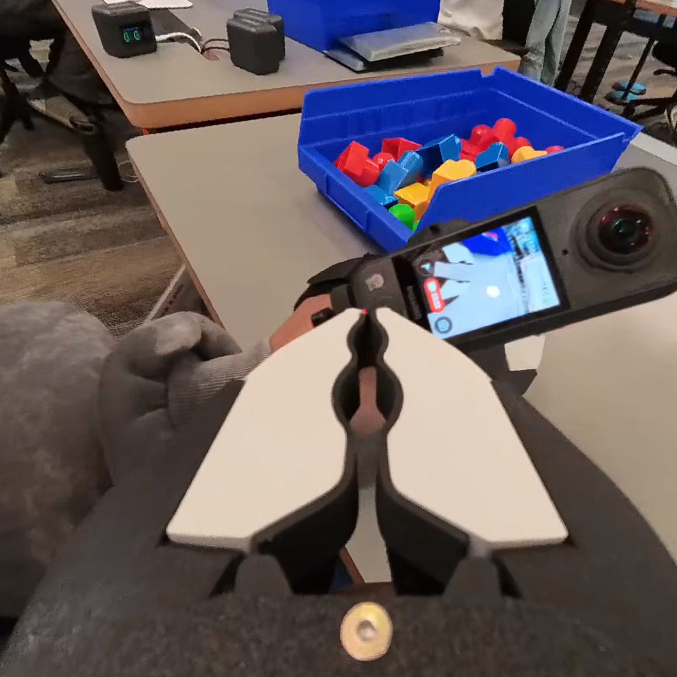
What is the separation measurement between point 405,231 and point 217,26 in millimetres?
789

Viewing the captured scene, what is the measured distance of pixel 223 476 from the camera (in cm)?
7.4

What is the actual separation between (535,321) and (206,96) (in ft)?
2.063

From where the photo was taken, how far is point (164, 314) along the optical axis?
634 mm

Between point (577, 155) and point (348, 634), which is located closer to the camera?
point (348, 634)

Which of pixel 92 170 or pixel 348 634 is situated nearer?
pixel 348 634

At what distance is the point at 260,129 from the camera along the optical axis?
60.3 centimetres

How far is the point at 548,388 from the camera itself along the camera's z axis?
0.310 metres

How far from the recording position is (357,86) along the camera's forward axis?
17.68 inches

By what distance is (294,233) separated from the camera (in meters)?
0.437

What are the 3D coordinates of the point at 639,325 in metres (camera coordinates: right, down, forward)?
(0.277, -0.011, 0.358)

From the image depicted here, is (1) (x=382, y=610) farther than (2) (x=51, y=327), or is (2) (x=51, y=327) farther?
(2) (x=51, y=327)

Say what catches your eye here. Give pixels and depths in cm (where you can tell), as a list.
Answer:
- blue bin (417,102): 49.5 cm
- blocks (431,162)

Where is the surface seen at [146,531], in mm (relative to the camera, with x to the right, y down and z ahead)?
(-29, 30, 66)

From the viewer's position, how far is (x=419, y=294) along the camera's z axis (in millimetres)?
144

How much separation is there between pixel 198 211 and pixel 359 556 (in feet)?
1.242

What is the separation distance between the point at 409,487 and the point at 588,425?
0.920 ft

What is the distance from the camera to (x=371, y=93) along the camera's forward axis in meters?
0.461
